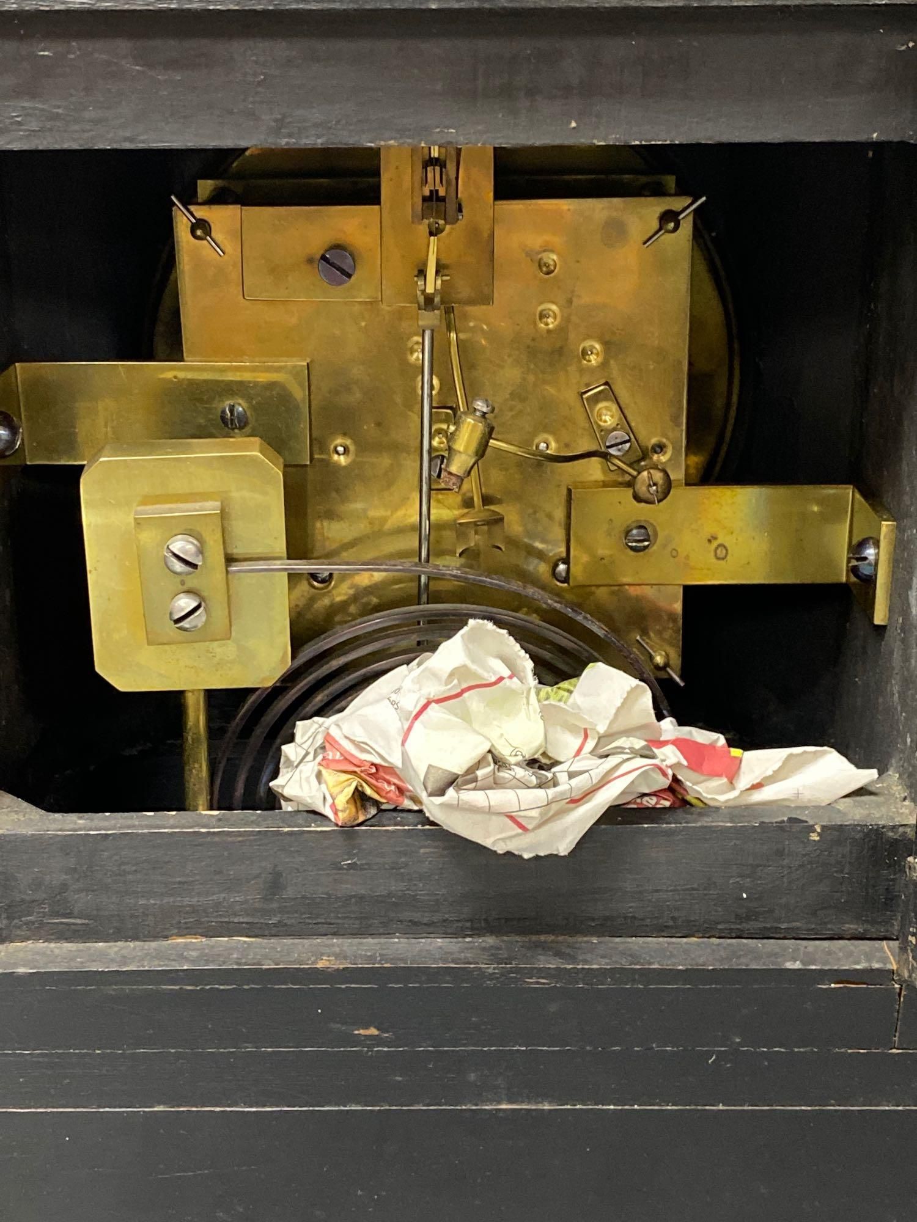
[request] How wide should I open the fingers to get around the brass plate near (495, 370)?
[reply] The brass plate near (495, 370) is roughly 112 millimetres across.
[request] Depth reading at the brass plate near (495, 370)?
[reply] The image puts the brass plate near (495, 370) at a depth of 458 millimetres.
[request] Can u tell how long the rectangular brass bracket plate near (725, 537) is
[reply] The longest measurement of the rectangular brass bracket plate near (725, 537) is around 71 millimetres.
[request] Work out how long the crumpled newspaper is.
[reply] The actual length of the crumpled newspaper is close to 116 millimetres.
